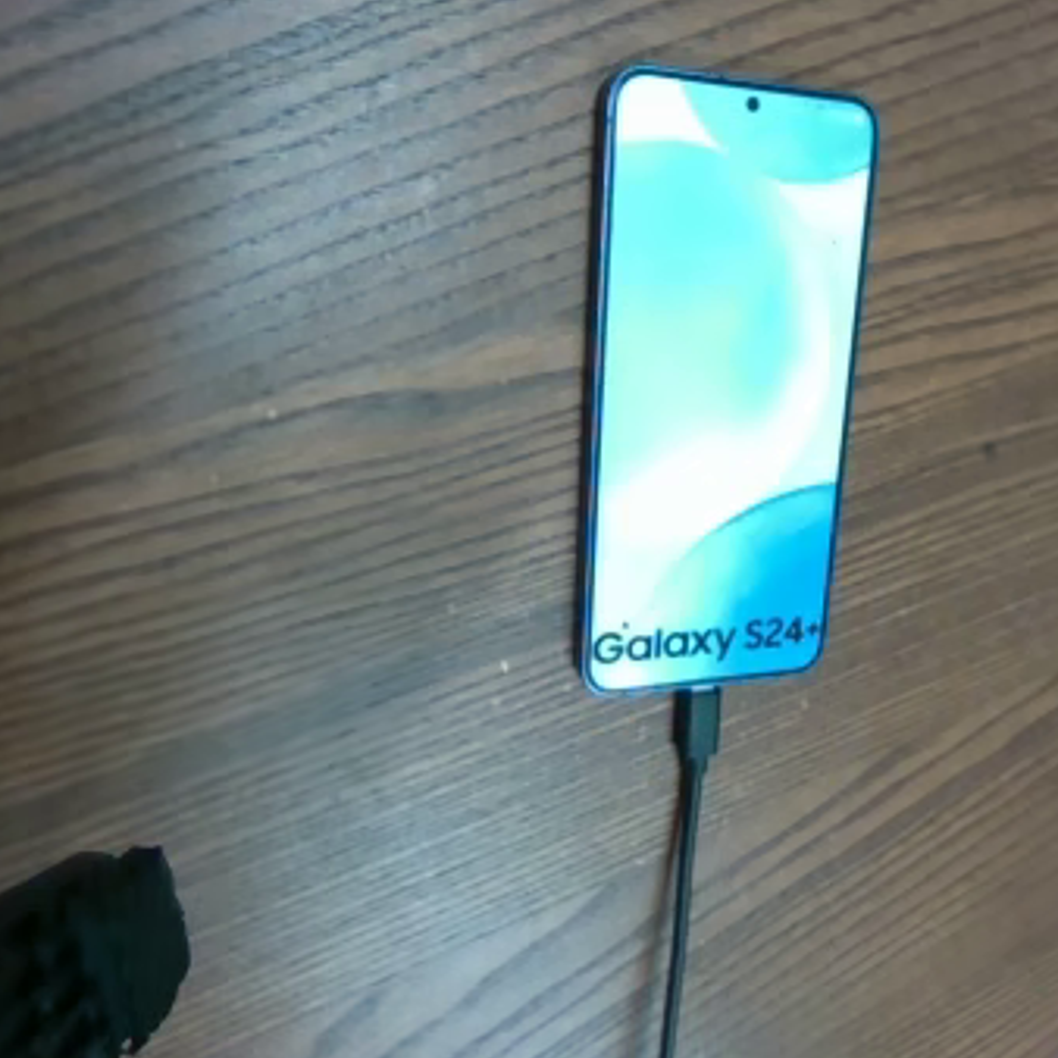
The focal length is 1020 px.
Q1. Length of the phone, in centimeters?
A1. approximately 15.7 cm

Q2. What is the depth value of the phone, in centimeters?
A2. approximately 24.9 cm

